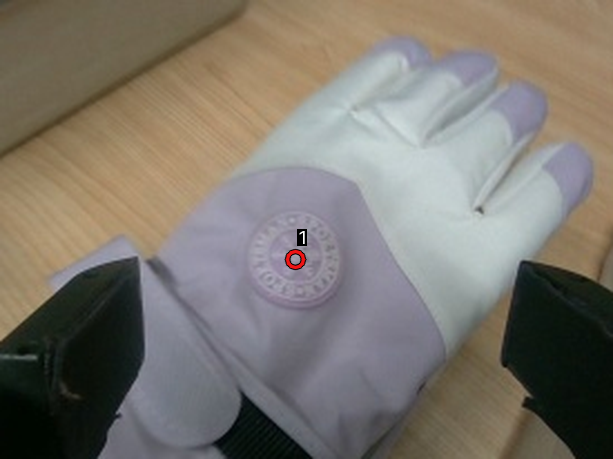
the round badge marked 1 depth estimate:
13.9 cm
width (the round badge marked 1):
2.7 cm
